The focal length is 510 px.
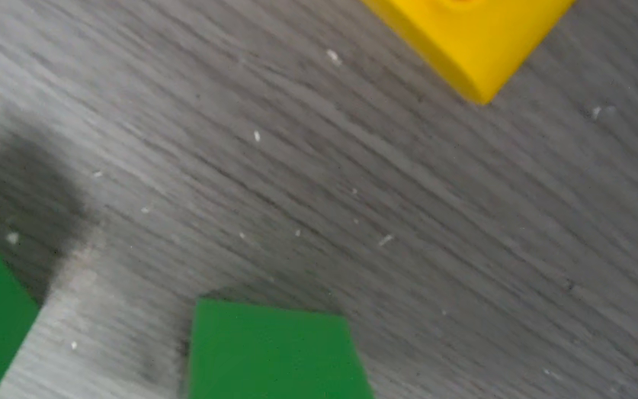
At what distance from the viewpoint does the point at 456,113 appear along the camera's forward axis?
9.8 cm

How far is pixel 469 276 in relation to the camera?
11.1 cm

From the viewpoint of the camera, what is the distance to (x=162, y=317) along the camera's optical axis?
0.337 feet

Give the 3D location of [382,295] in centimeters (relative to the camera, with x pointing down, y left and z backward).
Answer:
(1.8, -1.2, -10.9)

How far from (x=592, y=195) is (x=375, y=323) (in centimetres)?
5.0

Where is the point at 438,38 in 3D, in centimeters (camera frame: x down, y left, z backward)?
(-2.2, -1.7, -7.4)

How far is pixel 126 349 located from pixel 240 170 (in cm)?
4.3

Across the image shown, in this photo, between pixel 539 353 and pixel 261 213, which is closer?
pixel 261 213

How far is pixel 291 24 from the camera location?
88mm

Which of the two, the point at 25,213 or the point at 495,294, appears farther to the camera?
the point at 495,294

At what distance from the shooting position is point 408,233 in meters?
0.105

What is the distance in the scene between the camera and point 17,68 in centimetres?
8.2

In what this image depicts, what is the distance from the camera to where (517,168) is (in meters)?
0.104

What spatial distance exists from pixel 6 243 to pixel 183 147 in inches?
1.49

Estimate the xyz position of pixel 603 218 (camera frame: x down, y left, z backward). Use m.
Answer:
(0.003, -0.057, -0.111)

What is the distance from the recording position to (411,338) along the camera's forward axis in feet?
0.373

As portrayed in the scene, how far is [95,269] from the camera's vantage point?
0.318ft

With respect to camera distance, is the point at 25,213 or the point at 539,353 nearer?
the point at 25,213

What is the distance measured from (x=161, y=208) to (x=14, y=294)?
3.1cm

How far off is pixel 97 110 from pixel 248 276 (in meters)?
0.041
